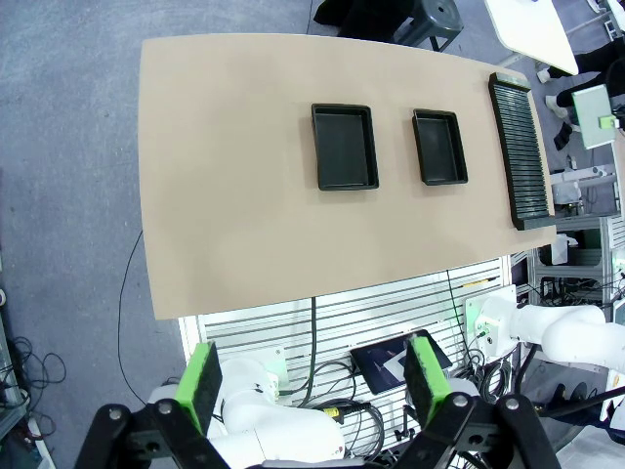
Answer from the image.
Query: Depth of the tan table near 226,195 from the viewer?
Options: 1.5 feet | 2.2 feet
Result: 2.2 feet
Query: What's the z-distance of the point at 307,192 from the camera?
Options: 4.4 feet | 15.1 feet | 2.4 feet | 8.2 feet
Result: 2.4 feet
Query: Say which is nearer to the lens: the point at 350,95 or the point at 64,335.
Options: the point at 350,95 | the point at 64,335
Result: the point at 350,95
